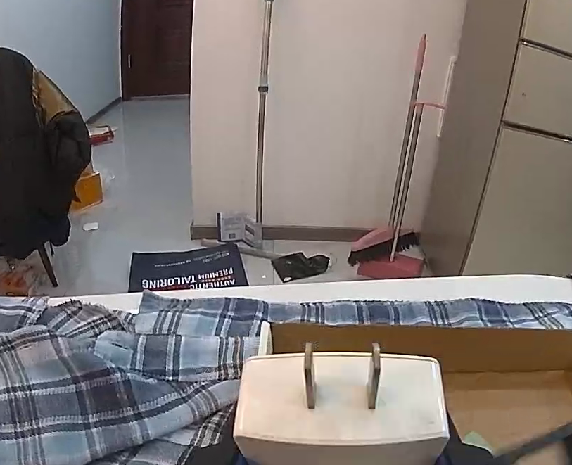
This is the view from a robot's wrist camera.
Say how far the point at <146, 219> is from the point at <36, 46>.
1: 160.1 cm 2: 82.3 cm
1

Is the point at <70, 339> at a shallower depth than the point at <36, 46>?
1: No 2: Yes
2

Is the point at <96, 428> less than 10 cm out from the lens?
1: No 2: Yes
1

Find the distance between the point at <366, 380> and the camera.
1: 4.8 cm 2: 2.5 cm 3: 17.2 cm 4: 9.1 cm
4

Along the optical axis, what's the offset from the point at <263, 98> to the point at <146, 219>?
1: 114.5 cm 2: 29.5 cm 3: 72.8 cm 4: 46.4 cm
4

